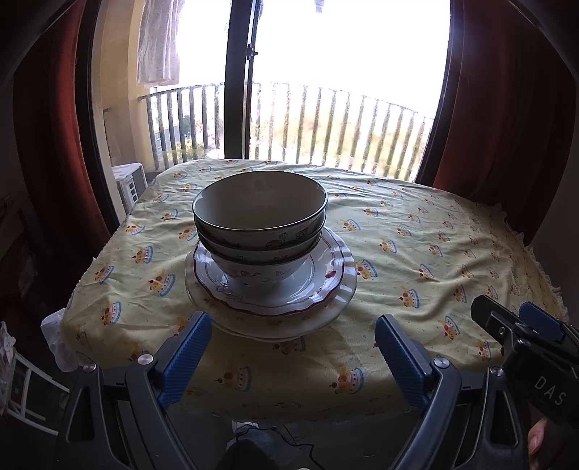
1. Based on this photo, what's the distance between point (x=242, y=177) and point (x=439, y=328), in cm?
32.5 cm
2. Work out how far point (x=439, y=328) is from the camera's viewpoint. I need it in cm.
24.8 cm
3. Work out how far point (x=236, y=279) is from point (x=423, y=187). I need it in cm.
70.0 cm
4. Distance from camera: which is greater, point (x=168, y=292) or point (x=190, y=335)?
Point (x=168, y=292)
